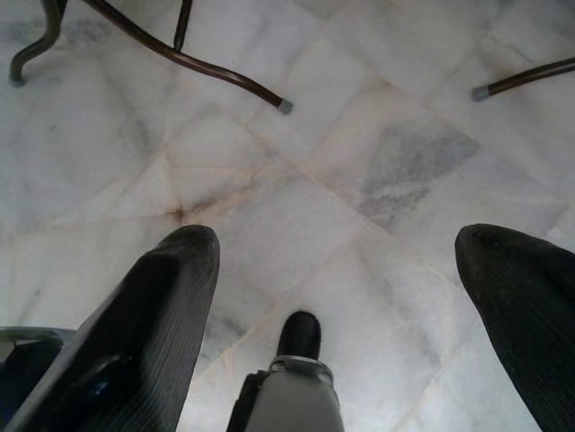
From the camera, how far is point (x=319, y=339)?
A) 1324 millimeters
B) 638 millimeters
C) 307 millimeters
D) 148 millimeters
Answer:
B)
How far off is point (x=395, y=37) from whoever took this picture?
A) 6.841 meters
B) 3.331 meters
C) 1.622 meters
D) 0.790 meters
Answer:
D)
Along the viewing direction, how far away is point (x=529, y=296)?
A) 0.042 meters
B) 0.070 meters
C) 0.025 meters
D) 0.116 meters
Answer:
B)
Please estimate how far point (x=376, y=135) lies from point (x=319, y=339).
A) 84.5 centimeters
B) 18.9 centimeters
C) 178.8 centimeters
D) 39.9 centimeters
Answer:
D)
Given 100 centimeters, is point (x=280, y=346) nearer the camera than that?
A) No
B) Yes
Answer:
B)
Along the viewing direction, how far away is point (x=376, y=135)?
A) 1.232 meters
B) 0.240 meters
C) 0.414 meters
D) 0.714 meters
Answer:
D)
